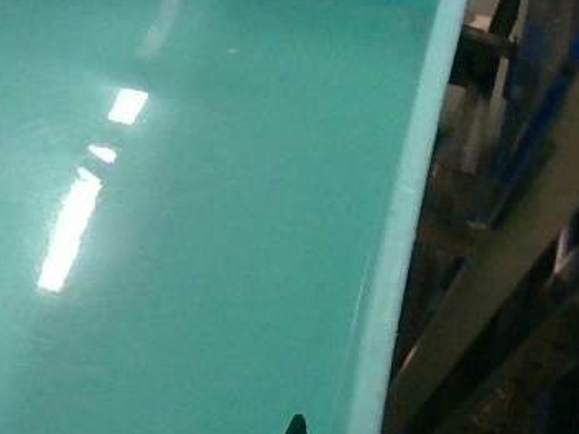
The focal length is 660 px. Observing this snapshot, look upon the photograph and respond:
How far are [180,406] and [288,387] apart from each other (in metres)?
0.029

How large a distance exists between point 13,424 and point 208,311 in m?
0.061

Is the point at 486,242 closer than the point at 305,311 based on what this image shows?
No

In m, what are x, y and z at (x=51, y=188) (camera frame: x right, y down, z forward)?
(-0.073, -0.009, 0.204)

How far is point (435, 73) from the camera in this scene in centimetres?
9.1

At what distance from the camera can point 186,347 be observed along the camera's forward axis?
17.9 centimetres

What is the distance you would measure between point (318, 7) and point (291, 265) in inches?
3.45

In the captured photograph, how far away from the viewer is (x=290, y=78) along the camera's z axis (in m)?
0.212

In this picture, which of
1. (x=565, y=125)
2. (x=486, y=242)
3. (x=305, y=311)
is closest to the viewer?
(x=305, y=311)

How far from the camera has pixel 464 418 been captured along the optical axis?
71.6 centimetres

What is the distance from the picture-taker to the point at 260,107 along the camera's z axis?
20.9 centimetres

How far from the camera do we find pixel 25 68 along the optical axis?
0.726ft

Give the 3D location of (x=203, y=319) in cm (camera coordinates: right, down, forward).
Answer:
(-2.4, 2.9, 18.2)

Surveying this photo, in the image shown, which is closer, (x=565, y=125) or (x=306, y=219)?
(x=306, y=219)

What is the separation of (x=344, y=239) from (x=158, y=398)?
6.8 cm

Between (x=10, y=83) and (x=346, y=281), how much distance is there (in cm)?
12.9

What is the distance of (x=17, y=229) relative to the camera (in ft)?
0.653

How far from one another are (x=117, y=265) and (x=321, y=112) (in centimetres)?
7.7

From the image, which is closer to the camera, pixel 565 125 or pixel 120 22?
pixel 120 22

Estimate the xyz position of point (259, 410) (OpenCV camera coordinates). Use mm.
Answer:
(-8, 51, 171)

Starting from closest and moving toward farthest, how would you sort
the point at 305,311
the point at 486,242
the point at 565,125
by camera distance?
the point at 305,311
the point at 565,125
the point at 486,242

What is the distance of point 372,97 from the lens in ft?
0.676

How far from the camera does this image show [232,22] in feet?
0.726
